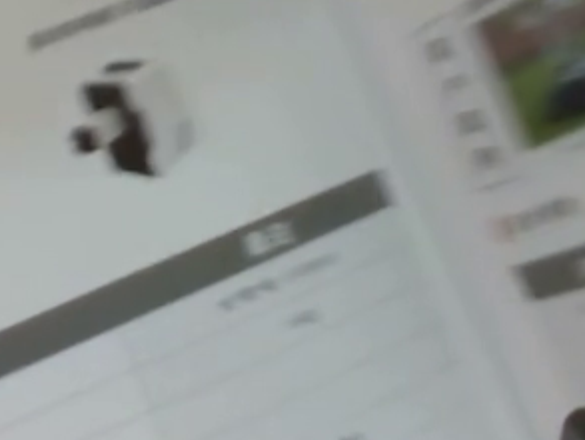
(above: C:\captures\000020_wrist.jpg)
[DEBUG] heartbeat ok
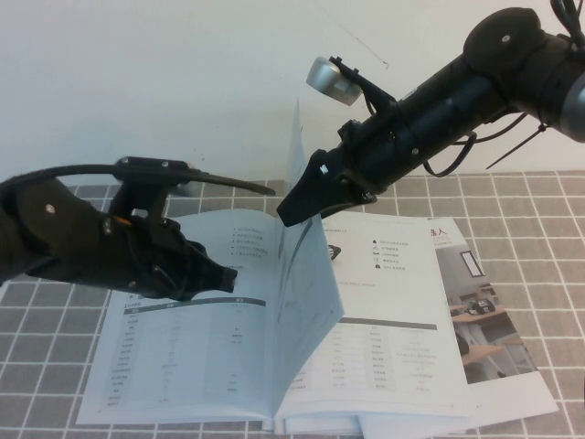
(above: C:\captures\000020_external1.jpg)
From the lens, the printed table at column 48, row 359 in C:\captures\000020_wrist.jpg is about 207 mm away.
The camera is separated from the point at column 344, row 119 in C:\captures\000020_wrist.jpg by 236 mm.
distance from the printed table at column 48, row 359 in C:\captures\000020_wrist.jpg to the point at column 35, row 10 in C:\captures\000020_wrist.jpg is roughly 62 mm
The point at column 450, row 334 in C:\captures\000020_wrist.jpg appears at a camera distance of 239 mm.
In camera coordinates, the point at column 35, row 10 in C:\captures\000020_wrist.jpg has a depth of 212 mm.
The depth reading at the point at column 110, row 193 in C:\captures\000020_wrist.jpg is 214 mm.
